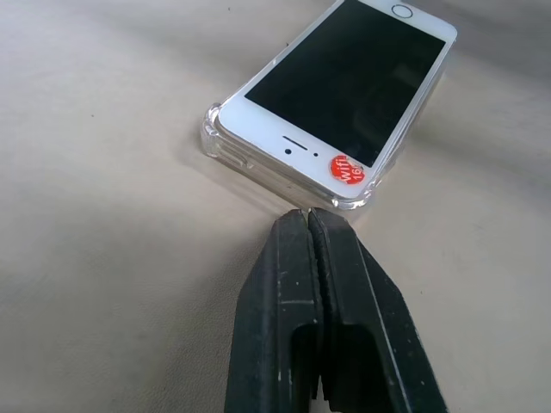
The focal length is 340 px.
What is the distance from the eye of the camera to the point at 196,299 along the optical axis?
0.296 ft

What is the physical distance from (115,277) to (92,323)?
0.012 metres

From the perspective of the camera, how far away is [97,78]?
0.401 feet

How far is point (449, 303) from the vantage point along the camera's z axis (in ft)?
0.329

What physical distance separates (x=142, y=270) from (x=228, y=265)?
0.023 meters

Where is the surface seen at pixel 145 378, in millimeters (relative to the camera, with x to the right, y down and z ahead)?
(-30, 40, 79)

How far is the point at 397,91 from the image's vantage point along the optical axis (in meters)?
0.129

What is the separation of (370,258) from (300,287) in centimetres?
1.8

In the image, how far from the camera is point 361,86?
12.8 cm

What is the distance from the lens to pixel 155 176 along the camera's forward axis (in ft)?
0.353

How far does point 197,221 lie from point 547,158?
14.3cm

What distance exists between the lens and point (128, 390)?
77 millimetres

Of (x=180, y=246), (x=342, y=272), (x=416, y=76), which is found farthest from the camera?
(x=416, y=76)

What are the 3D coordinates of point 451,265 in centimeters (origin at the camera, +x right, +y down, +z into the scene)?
(5.6, 1.8, 10.7)

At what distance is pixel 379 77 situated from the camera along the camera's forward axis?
0.132 metres

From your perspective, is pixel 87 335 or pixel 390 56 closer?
pixel 87 335

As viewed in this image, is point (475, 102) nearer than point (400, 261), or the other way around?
point (400, 261)
